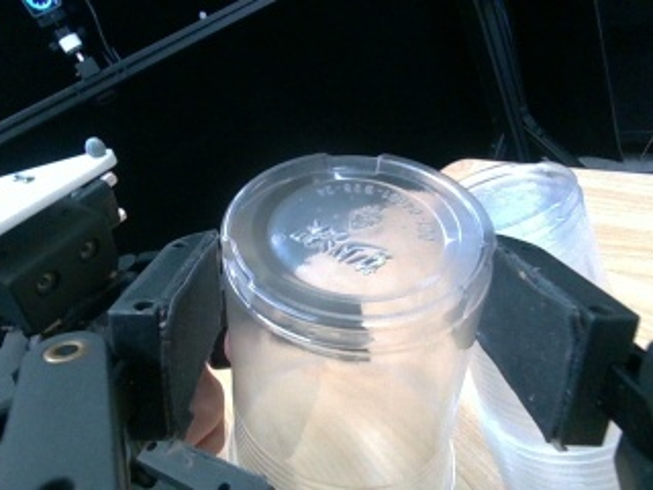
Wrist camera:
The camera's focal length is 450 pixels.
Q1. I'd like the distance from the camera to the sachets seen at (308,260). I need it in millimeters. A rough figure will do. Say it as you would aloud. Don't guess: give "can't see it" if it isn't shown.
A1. can't see it

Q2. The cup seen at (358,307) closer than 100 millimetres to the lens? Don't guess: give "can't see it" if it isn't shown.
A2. Yep

